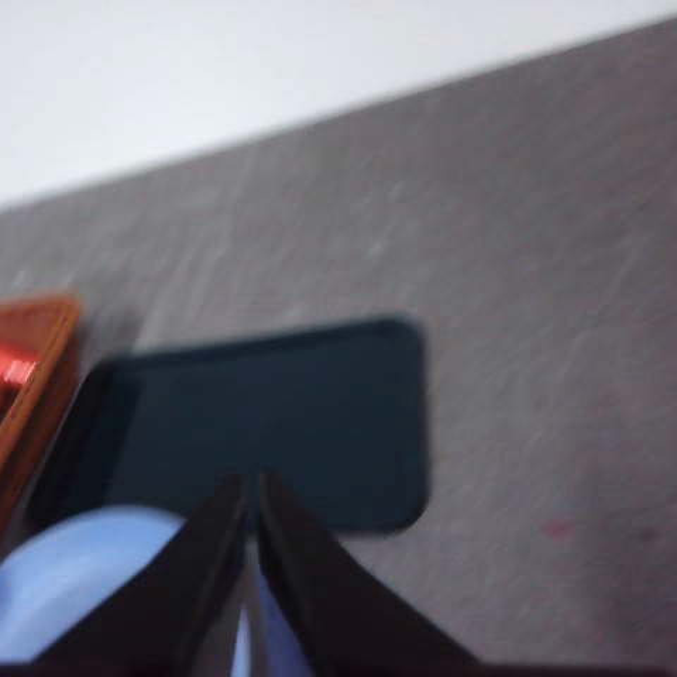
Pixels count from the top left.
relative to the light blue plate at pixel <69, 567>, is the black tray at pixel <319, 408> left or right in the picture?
right

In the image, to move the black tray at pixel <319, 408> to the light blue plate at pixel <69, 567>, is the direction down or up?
down

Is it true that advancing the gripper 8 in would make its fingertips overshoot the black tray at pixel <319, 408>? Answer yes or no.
No

